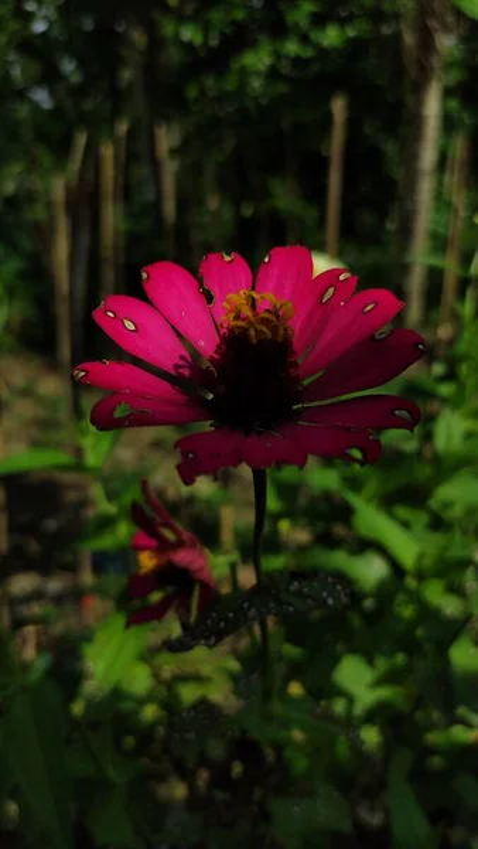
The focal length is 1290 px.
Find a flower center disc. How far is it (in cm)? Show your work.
Location: (253, 364)
Opposite edges: (249, 432), (259, 293)
Apparent size = sqrt((259 - 249)**2 + (432 - 293)**2) = 139 px
True size ~ 3.0 cm
Distance from the camera = focal length * true size / apparent size = 1290 * 3.0 / 139 = 27.8 cm
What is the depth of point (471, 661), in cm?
39.3
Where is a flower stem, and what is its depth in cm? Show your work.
Location: (258, 570)
Opposite edges: (258, 469), (266, 703)
Apparent size = sqrt((266 - 258)**2 + (703 - 469)**2) = 234 px
True size ~ 4.8 cm
Distance from the camera = focal length * true size / apparent size = 1290 * 4.8 / 234 = 26.5 cm
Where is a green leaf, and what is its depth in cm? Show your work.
Location: (263, 604)
Opposite edges: (163, 643), (342, 580)
Apparent size = sqrt((342 - 163)**2 + (643 - 580)**2) = 190 px
True size ~ 4.2 cm
Distance from the camera = focal length * true size / apparent size = 1290 * 4.2 / 190 = 28.5 cm
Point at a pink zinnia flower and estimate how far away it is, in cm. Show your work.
Location: (255, 361)
Opposite edges: (79, 367), (407, 367)
Apparent size = 407 - 79 = 328 px
True size ~ 7.1 cm
Distance from the camera = focal length * true size / apparent size = 1290 * 7.1 / 328 = 27.9 cm
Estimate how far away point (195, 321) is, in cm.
28.9
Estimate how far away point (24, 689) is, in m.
0.288
